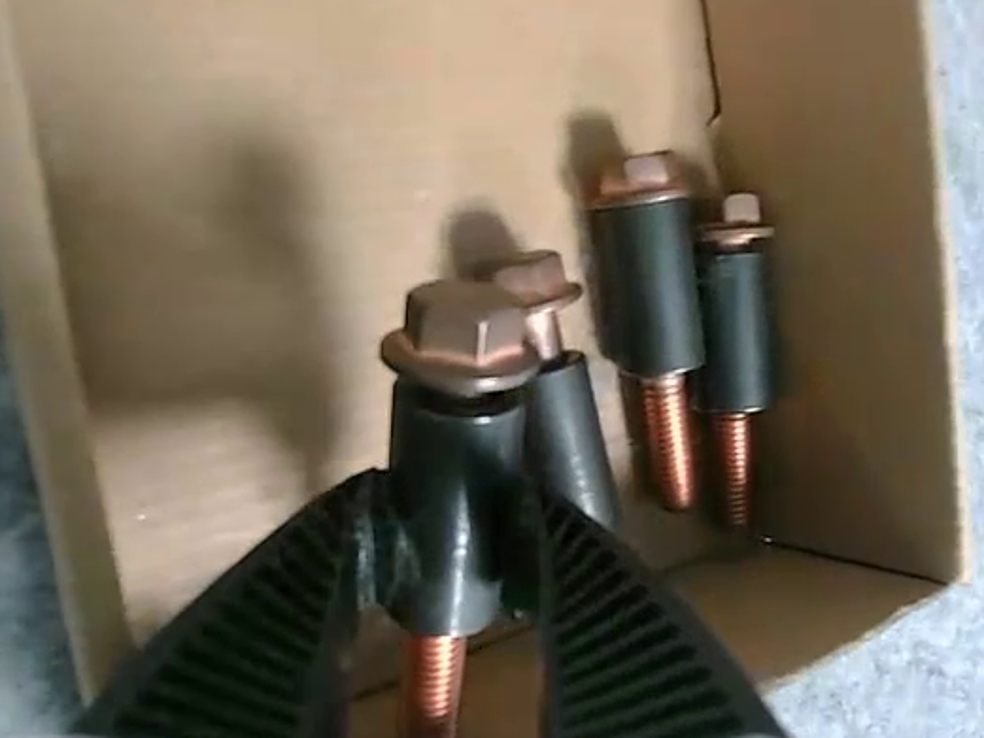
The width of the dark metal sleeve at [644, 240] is 2.0cm.
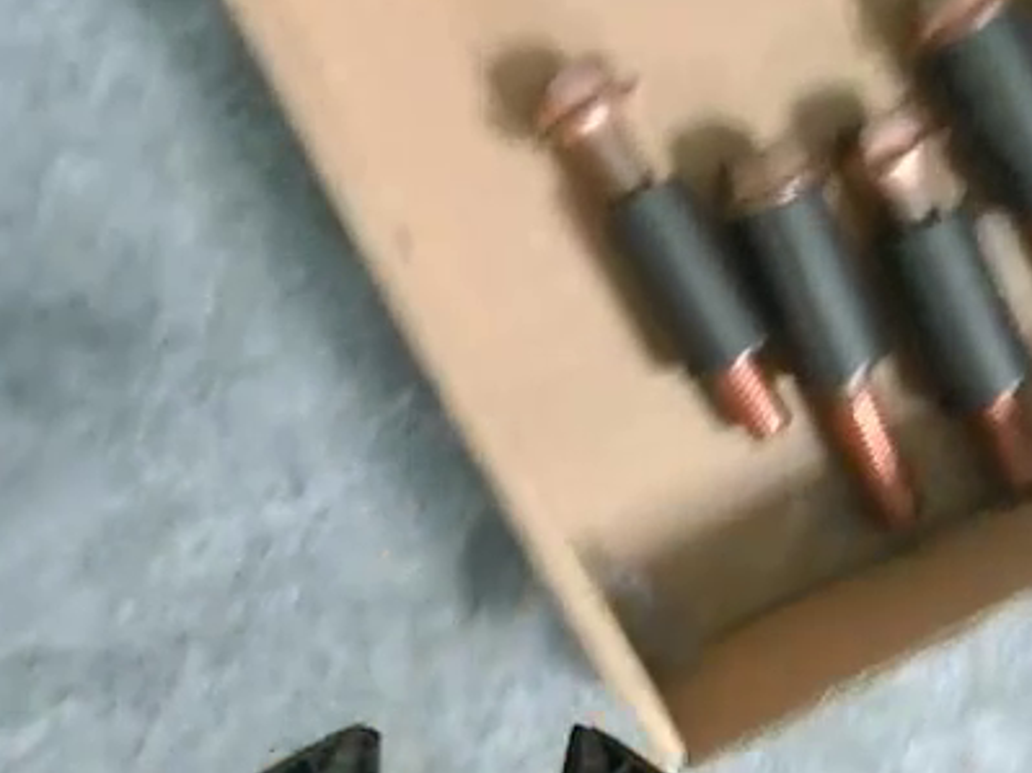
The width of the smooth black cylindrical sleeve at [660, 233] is 1.4cm.
